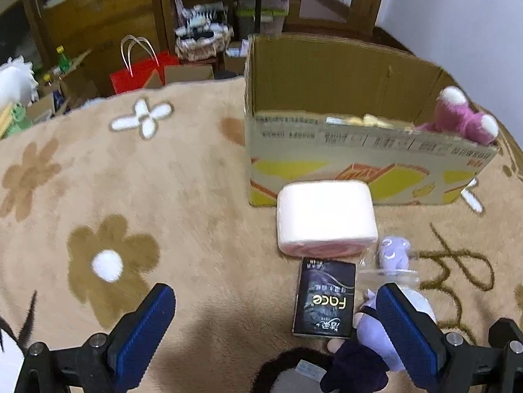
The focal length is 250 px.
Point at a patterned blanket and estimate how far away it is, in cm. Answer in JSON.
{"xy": [118, 197], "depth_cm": 23.9}
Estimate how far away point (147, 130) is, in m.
0.289
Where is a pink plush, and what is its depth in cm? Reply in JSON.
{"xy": [454, 115], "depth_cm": 16.5}
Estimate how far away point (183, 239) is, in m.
0.223
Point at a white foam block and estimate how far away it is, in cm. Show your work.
Location: (323, 219)
Edge pixels: (277, 222), (374, 216)
Span in the image = √((374 - 277)² + (222 - 216)²) = 97 px
Real span ≈ 7.8 cm
Depth = focal length × real span / span in the image = 250 × 7.8 / 97 = 20.1 cm
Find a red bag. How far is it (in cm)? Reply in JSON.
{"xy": [132, 78], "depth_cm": 60.8}
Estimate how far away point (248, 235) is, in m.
0.229
